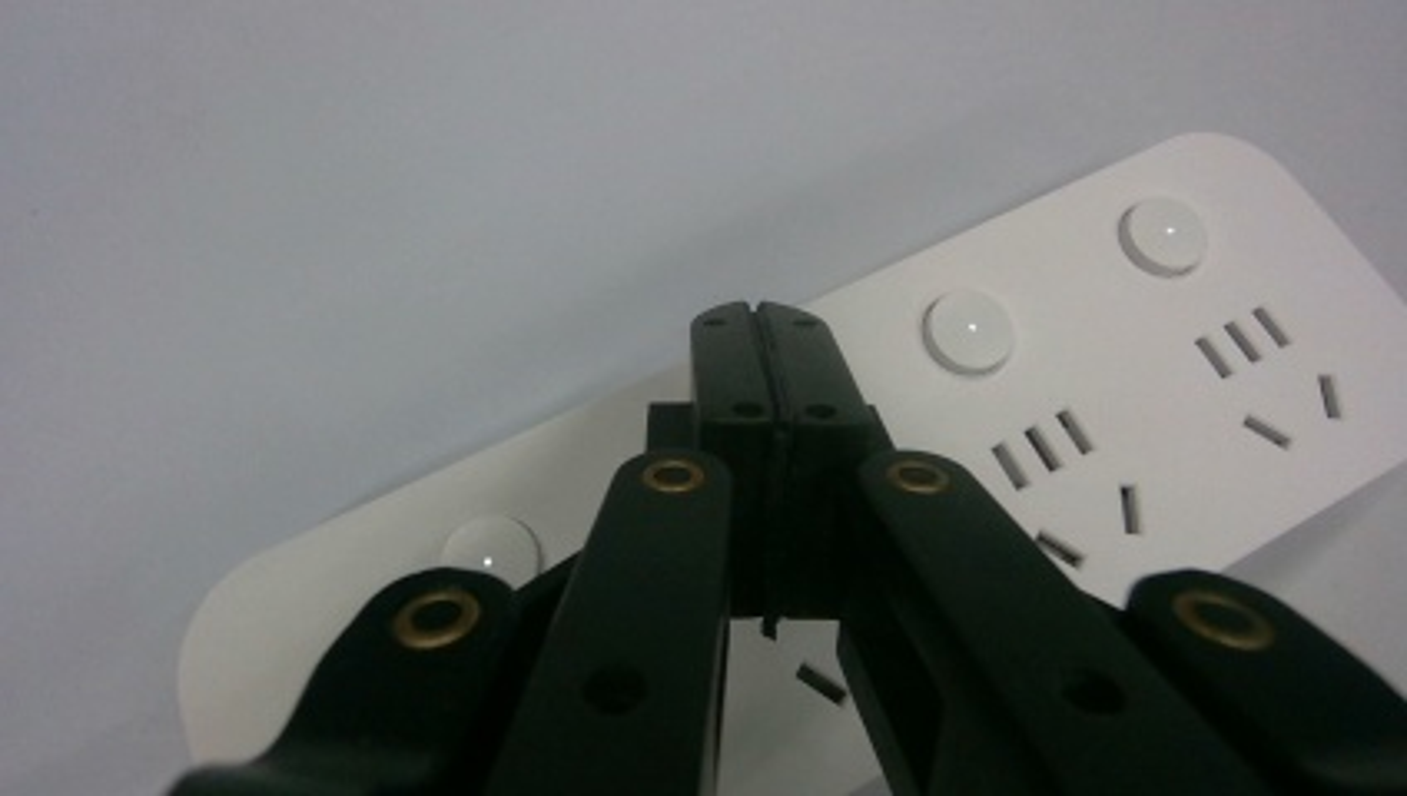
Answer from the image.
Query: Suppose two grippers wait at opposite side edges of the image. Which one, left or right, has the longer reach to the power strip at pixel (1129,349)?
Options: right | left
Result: left
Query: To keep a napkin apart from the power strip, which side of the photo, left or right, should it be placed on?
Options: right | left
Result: left
